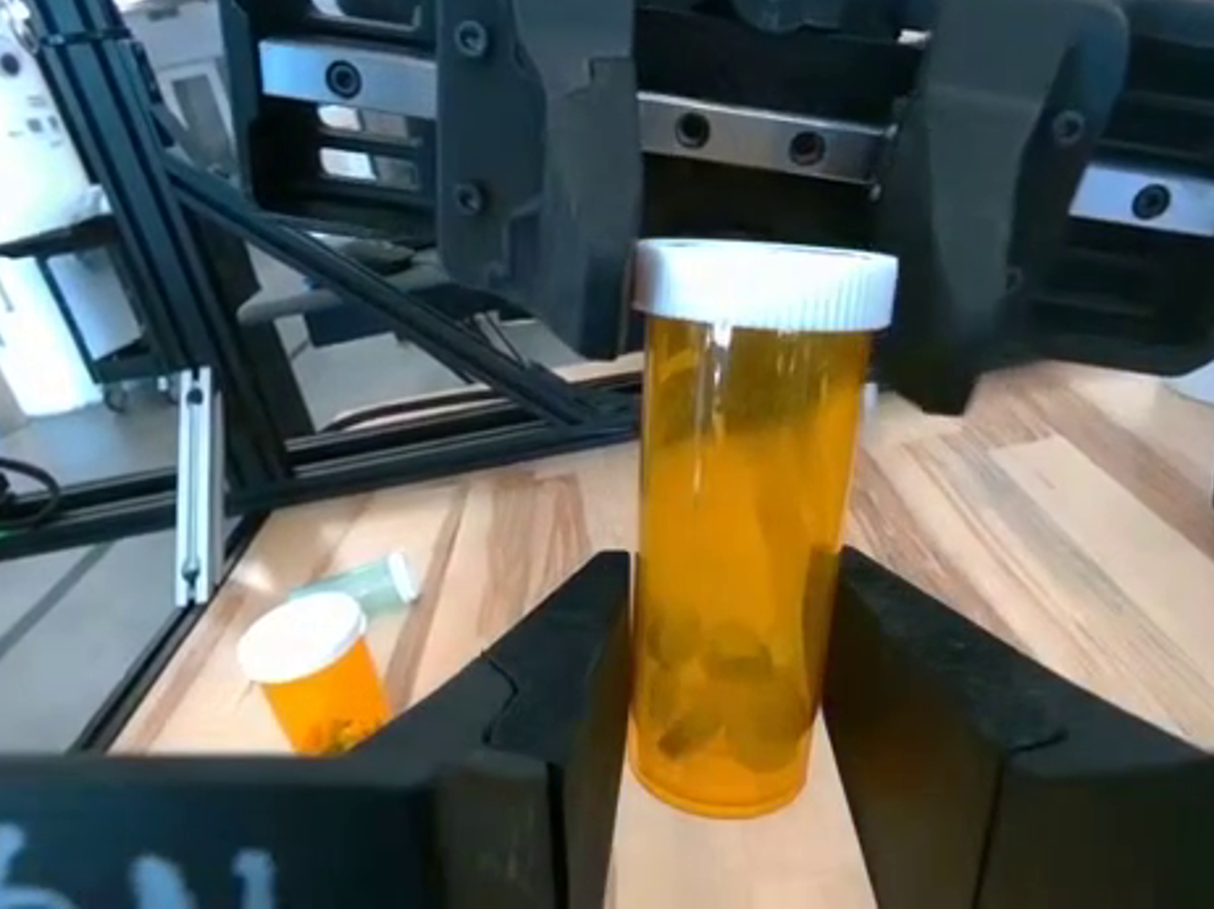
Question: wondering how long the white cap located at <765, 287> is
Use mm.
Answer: 26 mm

